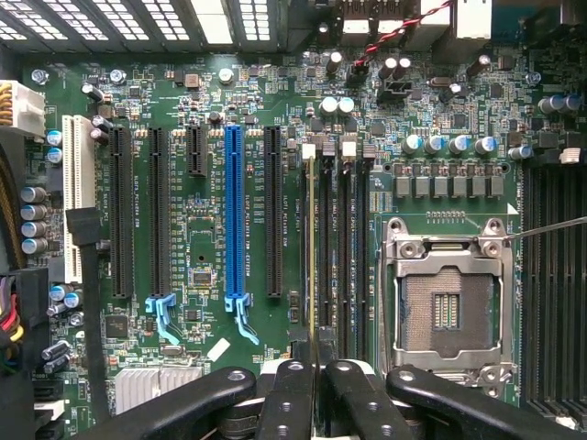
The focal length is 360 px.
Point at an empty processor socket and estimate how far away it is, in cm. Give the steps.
Pixel: (451, 311)
Opposite edges: (391, 302), (512, 303)
Size in the image = sqrt((512 - 391)^2 + (303 - 302)^2) = 121 px
Actual size: about 6.9 cm
Depth = focal length * actual size / size in the image = 360 * 6.9 / 121 = 20.5 cm
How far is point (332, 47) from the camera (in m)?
0.197
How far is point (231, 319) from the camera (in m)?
0.200
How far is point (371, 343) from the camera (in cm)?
20.1
